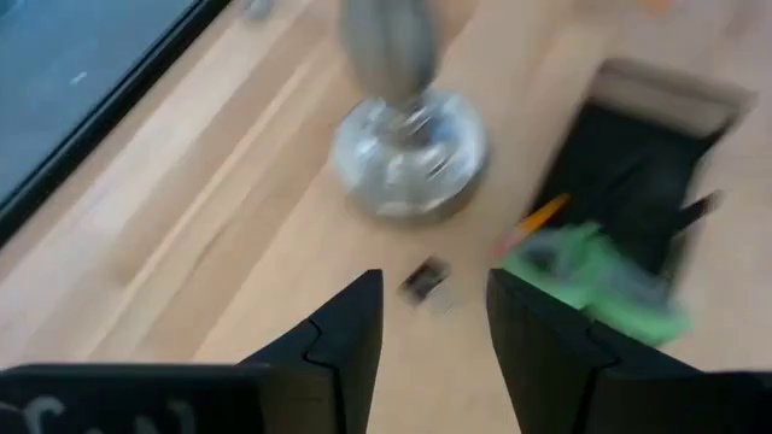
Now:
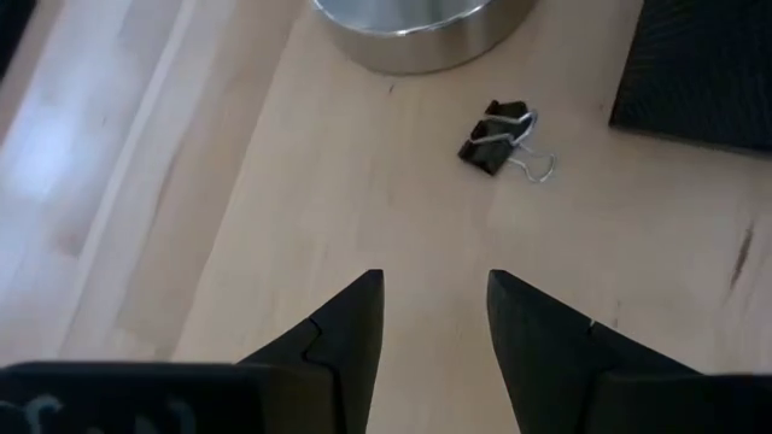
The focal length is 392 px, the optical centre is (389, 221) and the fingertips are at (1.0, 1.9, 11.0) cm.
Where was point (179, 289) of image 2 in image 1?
[196, 329]
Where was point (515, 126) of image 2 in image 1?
[432, 281]
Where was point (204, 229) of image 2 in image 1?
[225, 291]
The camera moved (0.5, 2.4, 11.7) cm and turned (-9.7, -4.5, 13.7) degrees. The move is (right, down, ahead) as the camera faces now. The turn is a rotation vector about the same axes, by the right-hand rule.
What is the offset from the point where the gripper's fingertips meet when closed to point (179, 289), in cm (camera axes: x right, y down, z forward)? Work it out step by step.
In image 1: (196, 329)
Lens distortion: small
With the camera's turn undone = (196, 329) rotated by (9.7, 4.5, -13.7) degrees = (260, 294)
Parallax in x = 260 - 179 = 81 px
Pixels from centre = 260 - 389 = -129 px
Depth = (focal length · move right - pixels from centre · move ahead) / parallax = (392 · 0.5 - (-129) · 11.7) / 81 = (196 - (-1509.3)) / 81 = 1705.3 / 81 = 21.1 cm
Right of the camera = (x - centre x) · depth / focal length = (179 - 389) · 21.1 / 392 = -11.3 cm
Down from the camera = (y - centre y) · depth / focal length = (289 - 221) · 21.1 / 392 = 3.7 cm
From the fingertips = (right, down, depth) - fingertips = (-11.3, 3.7, 21.1) - (1.0, 1.9, 11.0) = (-12.3, 1.8, 10.1) cm
Between the fingers? no
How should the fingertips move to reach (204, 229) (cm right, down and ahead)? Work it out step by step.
In image 1: (225, 291)
Lens distortion: small
With the camera's turn undone = (225, 291) rotated by (9.7, 4.5, -13.7) degrees = (275, 255)
Parallax in x = 275 - 204 = 71 px
Pixels from centre = 275 - 389 = -114 px
Depth = (focal length · move right - pixels from centre · move ahead) / parallax = (392 · 0.5 - (-114) · 11.7) / 71 = (196 - (-1333.8)) / 71 = 1529.8 / 71 = 21.5 cm
Right of the camera = (x - centre x) · depth / focal length = (204 - 389) · 21.5 / 392 = -10.1 cm
Down from the camera = (y - centre y) · depth / focal length = (229 - 221) · 21.5 / 392 = 0.4 cm
From the fingertips = (right, down, depth) - fingertips = (-10.1, 0.4, 21.5) - (1.0, 1.9, 11.0) = (-11.1, -1.5, 10.5) cm
Between the fingers? no
